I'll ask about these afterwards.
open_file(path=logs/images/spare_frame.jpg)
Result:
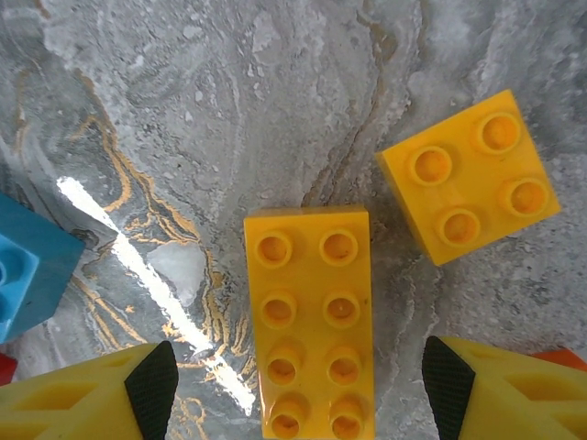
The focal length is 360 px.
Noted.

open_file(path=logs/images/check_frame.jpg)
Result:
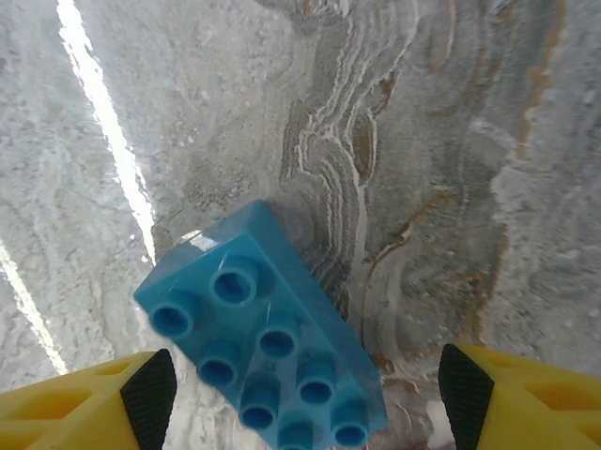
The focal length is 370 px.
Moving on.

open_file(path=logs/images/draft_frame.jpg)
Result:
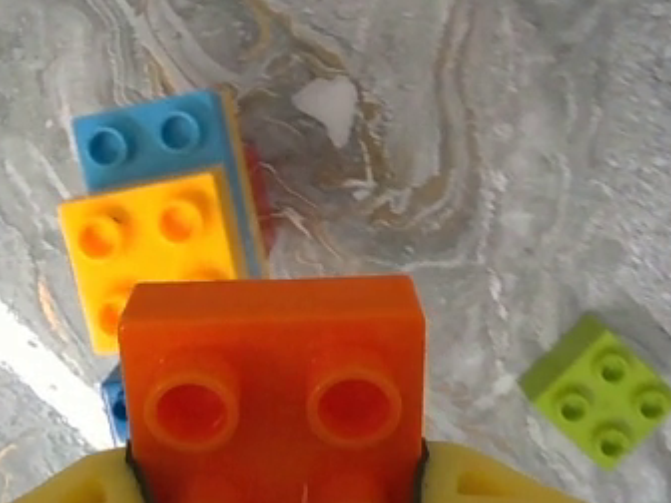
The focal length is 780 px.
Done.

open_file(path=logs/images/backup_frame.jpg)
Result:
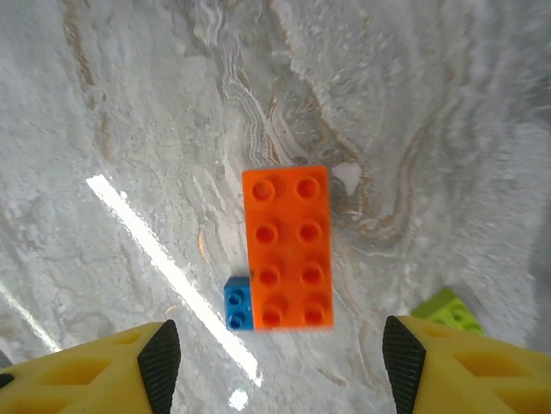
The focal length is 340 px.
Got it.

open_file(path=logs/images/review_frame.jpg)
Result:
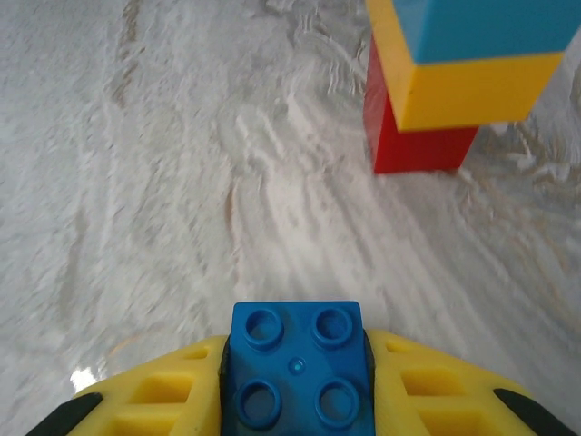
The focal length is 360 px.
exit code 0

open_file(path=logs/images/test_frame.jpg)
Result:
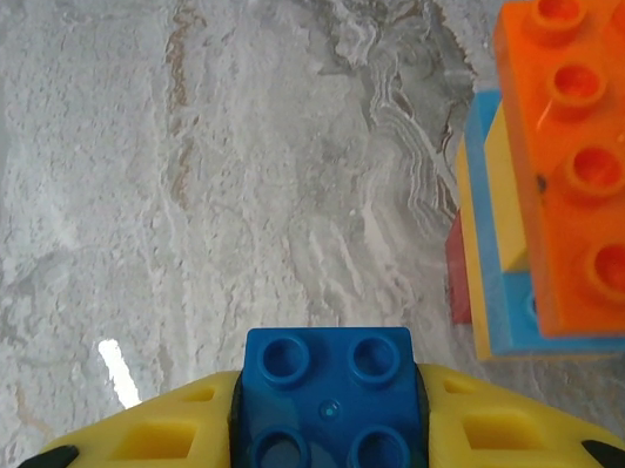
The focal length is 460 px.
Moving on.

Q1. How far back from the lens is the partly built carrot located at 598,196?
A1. about 68 millimeters

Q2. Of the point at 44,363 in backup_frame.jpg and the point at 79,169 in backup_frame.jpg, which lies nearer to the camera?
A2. the point at 44,363 in backup_frame.jpg

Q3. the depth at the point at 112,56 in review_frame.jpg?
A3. about 189 millimeters

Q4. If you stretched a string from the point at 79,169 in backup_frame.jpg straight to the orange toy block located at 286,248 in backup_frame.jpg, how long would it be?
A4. about 185 millimeters

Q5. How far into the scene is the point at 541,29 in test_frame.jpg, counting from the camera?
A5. about 79 millimeters

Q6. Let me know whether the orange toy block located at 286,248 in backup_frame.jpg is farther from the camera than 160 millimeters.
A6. nope

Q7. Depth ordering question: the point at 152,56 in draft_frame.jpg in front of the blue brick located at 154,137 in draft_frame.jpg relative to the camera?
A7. nope

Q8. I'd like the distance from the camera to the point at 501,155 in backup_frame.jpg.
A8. about 220 millimeters

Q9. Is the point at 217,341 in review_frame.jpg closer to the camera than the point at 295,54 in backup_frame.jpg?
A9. yep

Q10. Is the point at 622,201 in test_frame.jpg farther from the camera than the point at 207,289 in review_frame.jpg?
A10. nope

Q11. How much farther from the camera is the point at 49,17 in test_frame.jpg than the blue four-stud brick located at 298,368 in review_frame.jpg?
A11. 178 millimeters

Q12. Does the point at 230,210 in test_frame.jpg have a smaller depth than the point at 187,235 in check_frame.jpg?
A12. nope

